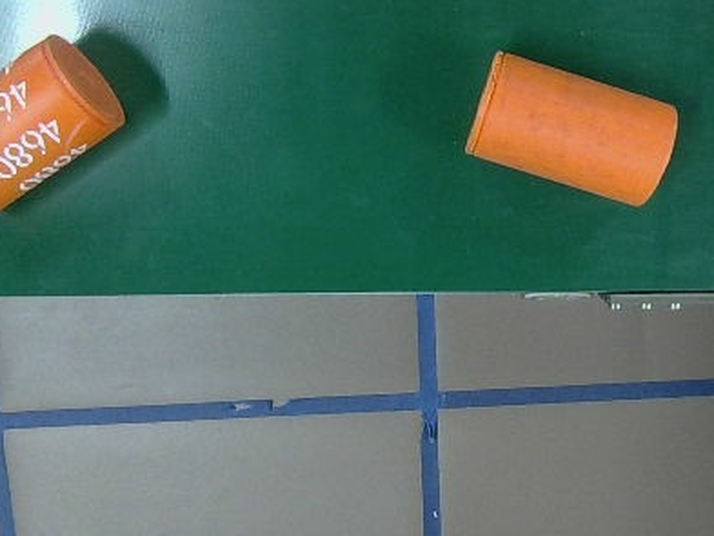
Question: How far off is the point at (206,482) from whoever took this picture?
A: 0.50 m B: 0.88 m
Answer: A

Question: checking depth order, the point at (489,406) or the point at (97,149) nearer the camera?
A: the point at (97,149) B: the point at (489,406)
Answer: A

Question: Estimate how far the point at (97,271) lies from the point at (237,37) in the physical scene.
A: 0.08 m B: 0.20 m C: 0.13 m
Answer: C

